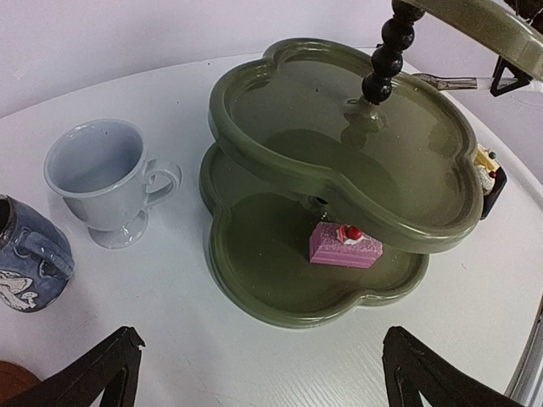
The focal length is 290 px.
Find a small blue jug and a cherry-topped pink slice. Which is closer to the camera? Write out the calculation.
Small blue jug: at (25, 254), depth ≈ 16.5 cm
Cherry-topped pink slice: at (344, 246), depth ≈ 25.5 cm
Depths: 16.5 < 25.5
Closer: small blue jug
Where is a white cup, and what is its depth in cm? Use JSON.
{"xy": [97, 174], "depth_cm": 24.0}
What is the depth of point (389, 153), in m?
0.201
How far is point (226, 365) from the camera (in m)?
0.205
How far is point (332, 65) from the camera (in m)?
0.267
